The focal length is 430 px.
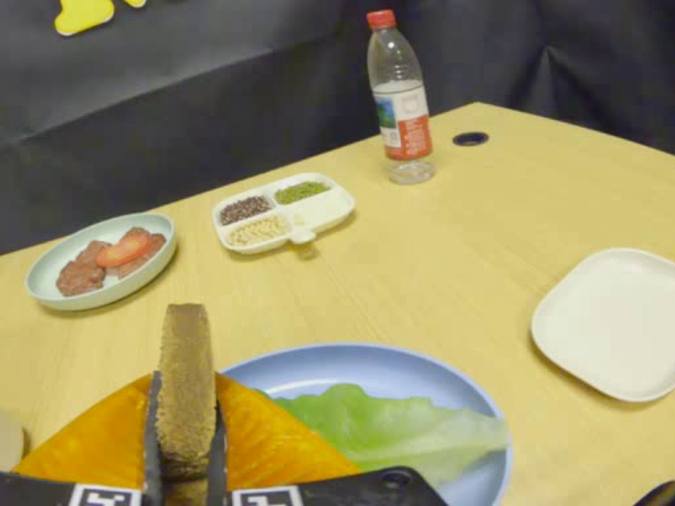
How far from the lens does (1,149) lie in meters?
0.567

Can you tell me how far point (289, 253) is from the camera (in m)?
0.438

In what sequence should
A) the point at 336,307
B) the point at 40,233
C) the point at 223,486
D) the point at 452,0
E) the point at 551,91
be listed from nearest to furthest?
the point at 223,486, the point at 336,307, the point at 40,233, the point at 452,0, the point at 551,91

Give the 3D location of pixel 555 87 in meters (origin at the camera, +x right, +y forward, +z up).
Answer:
(0.605, 0.908, 0.427)

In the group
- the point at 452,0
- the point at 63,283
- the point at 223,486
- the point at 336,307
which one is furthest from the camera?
the point at 452,0

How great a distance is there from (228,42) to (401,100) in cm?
40.1

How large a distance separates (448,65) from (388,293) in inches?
28.85

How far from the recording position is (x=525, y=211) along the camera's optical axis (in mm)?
412

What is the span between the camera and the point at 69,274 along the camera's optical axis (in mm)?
435

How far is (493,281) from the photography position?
33.4 centimetres

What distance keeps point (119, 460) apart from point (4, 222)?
0.799 meters

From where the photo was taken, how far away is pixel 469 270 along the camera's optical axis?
354mm

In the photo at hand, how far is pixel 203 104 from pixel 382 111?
377 mm

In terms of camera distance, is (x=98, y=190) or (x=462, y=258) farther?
(x=98, y=190)

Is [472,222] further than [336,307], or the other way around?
[472,222]

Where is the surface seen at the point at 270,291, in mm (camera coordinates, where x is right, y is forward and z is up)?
(-59, 383, -41)

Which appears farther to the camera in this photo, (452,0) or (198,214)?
(452,0)

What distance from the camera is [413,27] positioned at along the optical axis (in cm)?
78.0

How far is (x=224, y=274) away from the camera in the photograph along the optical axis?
0.420 m

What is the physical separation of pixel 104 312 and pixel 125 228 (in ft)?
0.663

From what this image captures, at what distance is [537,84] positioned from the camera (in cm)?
90.3

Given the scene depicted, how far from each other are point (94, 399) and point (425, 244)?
32.7cm

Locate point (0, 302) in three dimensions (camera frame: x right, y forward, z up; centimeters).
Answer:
(-42.1, 42.2, -9.5)
